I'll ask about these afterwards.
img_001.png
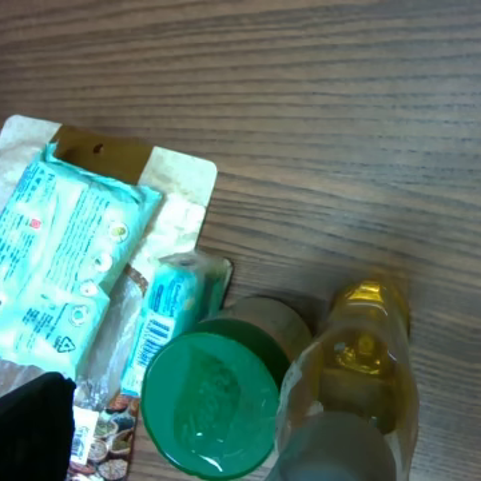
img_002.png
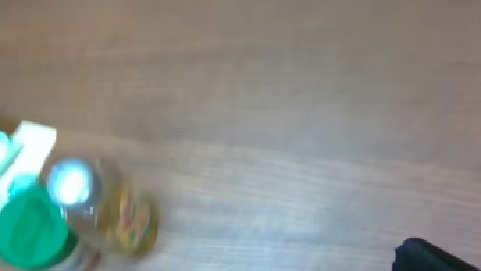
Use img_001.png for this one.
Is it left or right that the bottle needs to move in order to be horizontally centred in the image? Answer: Left.
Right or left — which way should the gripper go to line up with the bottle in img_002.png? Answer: Left.
